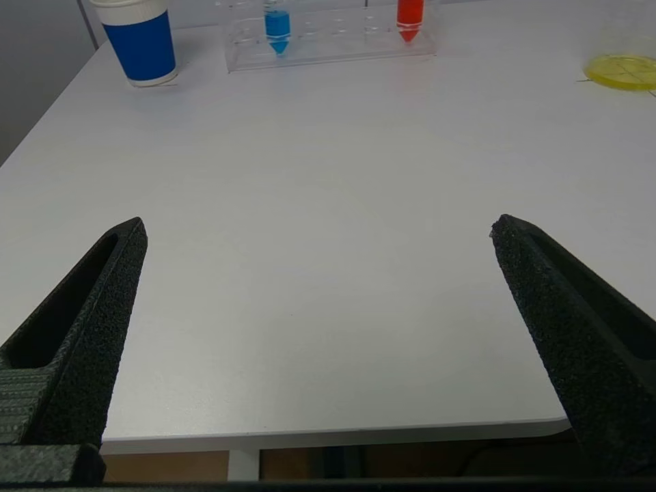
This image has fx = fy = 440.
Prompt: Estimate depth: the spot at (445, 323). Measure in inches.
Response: 10.0 inches.

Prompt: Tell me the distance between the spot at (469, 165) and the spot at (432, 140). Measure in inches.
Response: 1.7 inches.

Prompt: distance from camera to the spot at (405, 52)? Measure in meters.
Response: 0.516 meters.

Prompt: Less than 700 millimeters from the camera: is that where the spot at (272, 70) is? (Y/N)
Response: Y.

